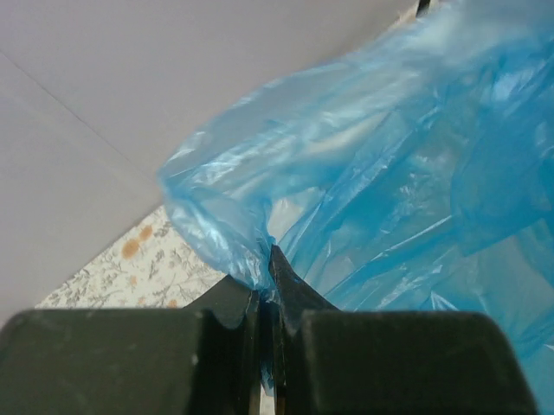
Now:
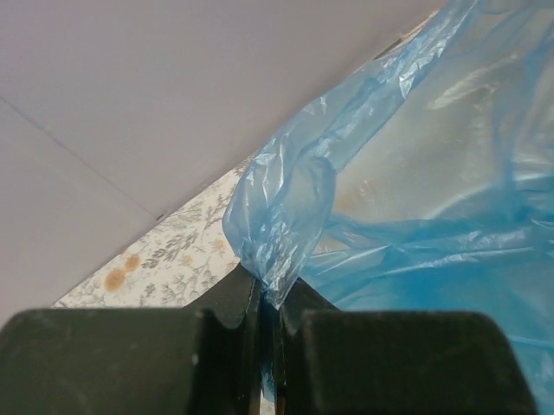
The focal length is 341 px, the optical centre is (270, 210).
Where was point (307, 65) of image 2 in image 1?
[304, 43]
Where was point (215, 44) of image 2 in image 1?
[211, 23]
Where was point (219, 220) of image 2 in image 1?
hidden
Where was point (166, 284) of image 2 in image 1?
[174, 250]
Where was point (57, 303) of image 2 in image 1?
[81, 271]
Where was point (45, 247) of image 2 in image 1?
[69, 216]
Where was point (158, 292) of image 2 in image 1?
[167, 257]
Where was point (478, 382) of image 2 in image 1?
on the gripper
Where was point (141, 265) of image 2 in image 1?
[153, 235]
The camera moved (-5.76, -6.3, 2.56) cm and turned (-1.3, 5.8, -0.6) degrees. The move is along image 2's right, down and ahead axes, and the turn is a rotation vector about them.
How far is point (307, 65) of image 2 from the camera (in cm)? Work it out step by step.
Match in image 1: (304, 43)
Lens distortion: small
Without the rotation = (304, 43) rotated by (1.3, -5.8, 0.6) degrees = (271, 34)
Disparity in x = 271 - 307 = -36 px
Pixels from centre = 271 - 270 = 1 px
Depth = (focal length × move right - pixels from centre × move ahead) / disparity = (341 × (-5.76) - 1 × 2.56) / (-36) = (-1964.16 - 2.56) / (-36) = -1966.72 / (-36) = 54.6 cm
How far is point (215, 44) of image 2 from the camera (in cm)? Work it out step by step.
Match in image 1: (211, 23)
Lens distortion: small
Without the rotation = (211, 23) rotated by (1.3, -5.8, 0.6) degrees = (176, 8)
Disparity in x = 176 - 215 = -39 px
Pixels from centre = 176 - 270 = -94 px
Depth = (focal length × move right - pixels from centre × move ahead) / disparity = (341 × (-5.76) - (-94) × 2.56) / (-39) = (-1964.16 - (-240.64)) / (-39) = -1723.52 / (-39) = 44.2 cm
